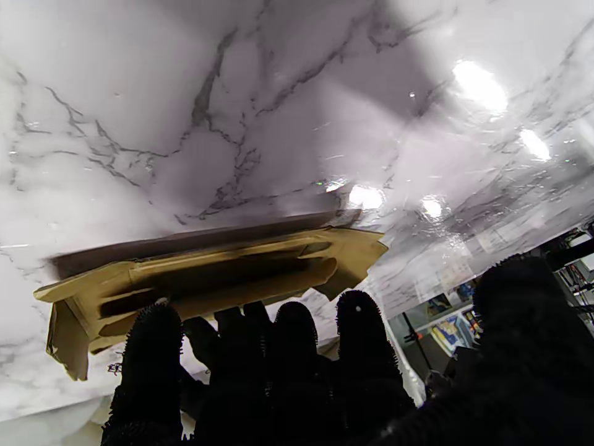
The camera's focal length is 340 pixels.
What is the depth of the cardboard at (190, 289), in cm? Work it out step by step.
Real span: about 19.7 cm
Edge pixels: (48, 336), (369, 232)
Span in pixels = sqrt((369 - 48)^2 + (336 - 232)^2) = 337 px
Distance = focal length * real span / span in pixels = 340 * 19.7 / 337 = 19.9 cm
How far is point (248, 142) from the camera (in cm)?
12.8
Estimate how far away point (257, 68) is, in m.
0.101
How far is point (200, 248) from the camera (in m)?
0.186
